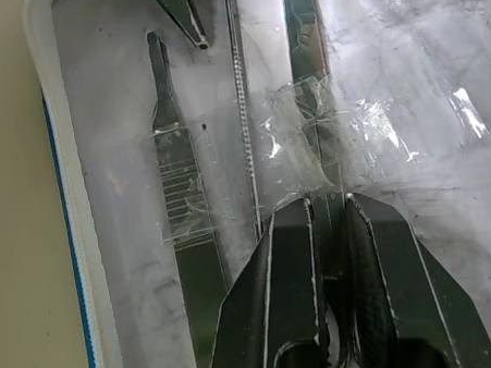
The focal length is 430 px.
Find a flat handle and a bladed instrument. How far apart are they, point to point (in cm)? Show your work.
Flat handle: at (176, 174), depth ≈ 11.2 cm
Bladed instrument: at (308, 65), depth ≈ 11.9 cm
Difference across the image ≈ 4.7 cm
Depth difference = 11.9 − 11.2 = 0.7 cm
Distance = √(difference across the image² + depth difference²) = √(4.7² + 0.7²) = 4.8 cm
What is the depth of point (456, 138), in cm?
11.1
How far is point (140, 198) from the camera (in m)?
0.112
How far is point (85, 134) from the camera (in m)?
0.121
